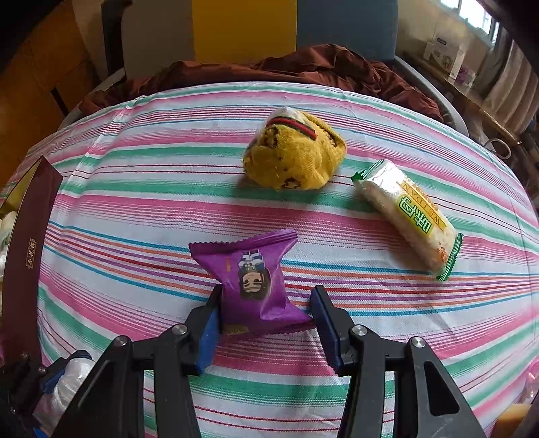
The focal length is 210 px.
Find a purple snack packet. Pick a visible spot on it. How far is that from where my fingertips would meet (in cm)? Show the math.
Where the fingertips would meet: at (270, 293), depth ≈ 12.9 cm
Purple snack packet: at (255, 303), depth ≈ 9.0 cm
Forward = object depth - fingertip depth = 9.0 - 12.9 = -3.9 cm
Right of the fingertips ≈ -0.7 cm
Down from the fingertips ≈ -0.6 cm
Straight-line distance = sqrt(forward^2 + right^2 + down^2) = sqrt((-3.9)^2 + (-0.7)^2 + (-0.6)^2) = 4.0 cm
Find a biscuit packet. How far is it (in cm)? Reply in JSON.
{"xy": [388, 189], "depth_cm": 13.2}
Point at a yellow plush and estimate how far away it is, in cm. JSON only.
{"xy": [296, 151], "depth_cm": 11.8}
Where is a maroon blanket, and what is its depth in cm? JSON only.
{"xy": [326, 64], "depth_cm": 29.7}
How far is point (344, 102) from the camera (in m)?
0.213
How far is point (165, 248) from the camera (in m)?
0.133
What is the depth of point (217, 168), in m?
0.163
